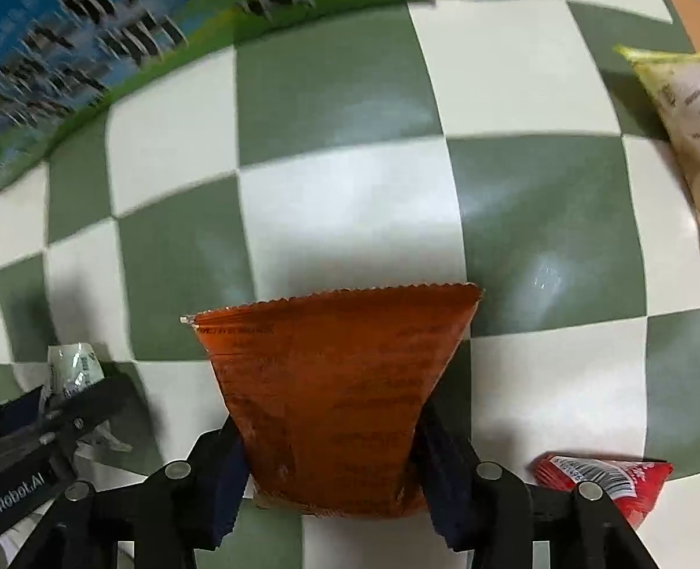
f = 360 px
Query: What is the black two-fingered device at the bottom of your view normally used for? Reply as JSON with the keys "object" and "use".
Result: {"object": "gripper", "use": "grasping and holding things"}
Query: Need to know the nearer one: the spot near <335, 397> or the spot at pixel <186, 137>.
Result: The spot near <335, 397>
Query: Please estimate how far the spot near <335, 397> lies from the spot at pixel <186, 137>.
Result: 13.0 centimeters
Query: Between the spot at pixel <462, 10> and the spot at pixel <344, 340>, how far is it?
Result: 14.7 centimeters
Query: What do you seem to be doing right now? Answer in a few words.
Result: Gripping an orange packet
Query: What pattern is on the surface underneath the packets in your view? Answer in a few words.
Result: Green and white checks
Query: Is the spot at pixel <403, 39> at less than 20 centimeters from the camera?
Result: Yes
